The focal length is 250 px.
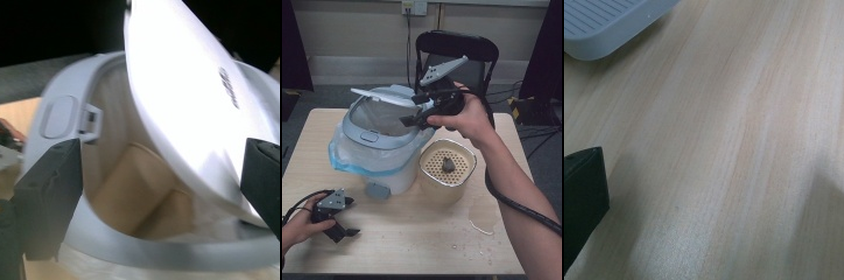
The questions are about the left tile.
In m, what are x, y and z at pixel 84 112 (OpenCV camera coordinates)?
(-0.042, -0.021, 0.192)

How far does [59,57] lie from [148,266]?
4.947 ft

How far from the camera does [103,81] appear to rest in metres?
0.234

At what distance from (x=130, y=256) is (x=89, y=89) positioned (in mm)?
130

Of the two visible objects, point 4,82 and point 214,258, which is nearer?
point 214,258

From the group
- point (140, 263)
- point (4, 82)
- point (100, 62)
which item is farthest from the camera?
point (4, 82)

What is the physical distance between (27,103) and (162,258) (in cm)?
47.8

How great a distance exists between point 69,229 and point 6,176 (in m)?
0.334

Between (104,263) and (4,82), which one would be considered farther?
(4,82)

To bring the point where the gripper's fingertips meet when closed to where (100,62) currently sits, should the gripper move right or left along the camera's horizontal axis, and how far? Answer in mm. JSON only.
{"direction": "left", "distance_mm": 44}

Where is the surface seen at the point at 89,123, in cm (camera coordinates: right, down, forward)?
(-3.8, -1.3, 19.2)

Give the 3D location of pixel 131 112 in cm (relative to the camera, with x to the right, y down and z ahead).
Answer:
(-1.0, -3.0, 28.0)

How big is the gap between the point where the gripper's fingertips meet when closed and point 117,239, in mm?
55

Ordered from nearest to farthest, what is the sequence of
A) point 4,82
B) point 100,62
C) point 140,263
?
point 140,263, point 100,62, point 4,82

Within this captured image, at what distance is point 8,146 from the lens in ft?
1.087

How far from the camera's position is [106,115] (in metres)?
0.256

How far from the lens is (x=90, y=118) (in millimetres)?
195

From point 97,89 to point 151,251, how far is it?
0.474 ft

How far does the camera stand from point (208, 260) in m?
0.131

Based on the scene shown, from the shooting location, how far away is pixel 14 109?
0.507 m

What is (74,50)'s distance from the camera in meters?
1.458

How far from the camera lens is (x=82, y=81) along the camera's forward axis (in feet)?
0.688

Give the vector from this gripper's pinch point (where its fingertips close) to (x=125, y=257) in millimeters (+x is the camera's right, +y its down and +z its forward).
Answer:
(-16, 54, 19)

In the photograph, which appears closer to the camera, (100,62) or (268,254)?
(268,254)

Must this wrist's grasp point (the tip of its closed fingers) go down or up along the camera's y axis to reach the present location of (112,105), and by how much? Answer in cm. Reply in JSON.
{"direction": "up", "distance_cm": 4.1}

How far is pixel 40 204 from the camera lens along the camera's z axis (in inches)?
2.61

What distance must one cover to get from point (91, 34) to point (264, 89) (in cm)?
136.7
